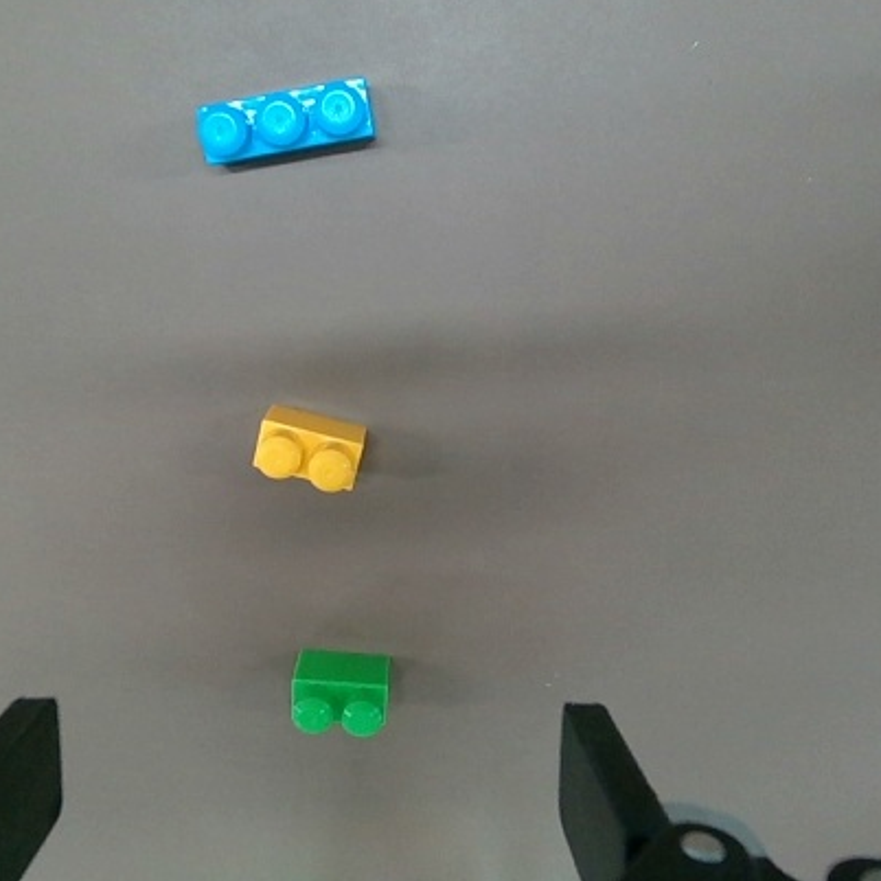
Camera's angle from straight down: 18°
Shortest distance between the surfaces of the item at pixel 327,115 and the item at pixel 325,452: 6 inches
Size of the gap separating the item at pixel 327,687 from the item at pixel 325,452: 5 inches
